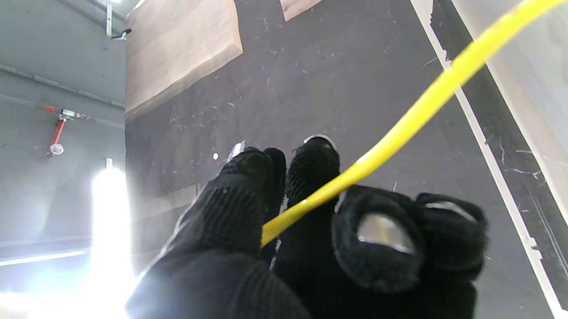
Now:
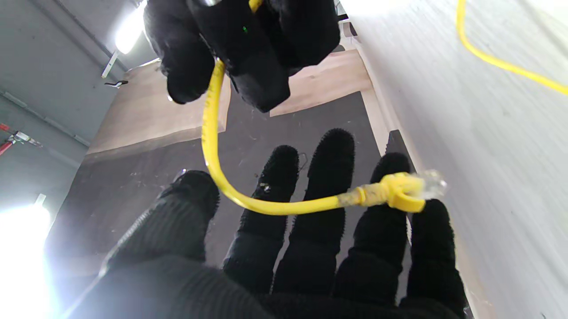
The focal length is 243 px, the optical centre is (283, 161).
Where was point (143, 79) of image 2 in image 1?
[144, 22]
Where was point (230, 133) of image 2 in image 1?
[249, 53]
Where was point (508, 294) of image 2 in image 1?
out of view
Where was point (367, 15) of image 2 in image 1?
out of view
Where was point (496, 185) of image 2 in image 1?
out of view
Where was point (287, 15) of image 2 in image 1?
moved
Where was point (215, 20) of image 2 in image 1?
moved
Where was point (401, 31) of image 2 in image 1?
out of view
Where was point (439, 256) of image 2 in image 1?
on the gripper
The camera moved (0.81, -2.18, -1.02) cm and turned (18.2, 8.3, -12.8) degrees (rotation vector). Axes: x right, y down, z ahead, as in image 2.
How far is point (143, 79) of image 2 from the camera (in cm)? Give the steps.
Match in image 1: (144, 22)
Lens distortion: small
Without the rotation = (144, 22) rotated by (-18.2, -8.3, 12.8) degrees = (142, 76)
Parallax in y = 76 − 79 = -3 px, too small to triangulate
Depth by eye ≈ 114.7 cm
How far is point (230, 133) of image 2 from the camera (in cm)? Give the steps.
Match in image 1: (249, 53)
Lens distortion: small
Without the rotation = (249, 53) rotated by (-18.2, -8.3, 12.8) degrees = (232, 126)
Parallax in y = 126 − 133 = -7 px, too small to triangulate
Depth by eye ≈ 79.0 cm
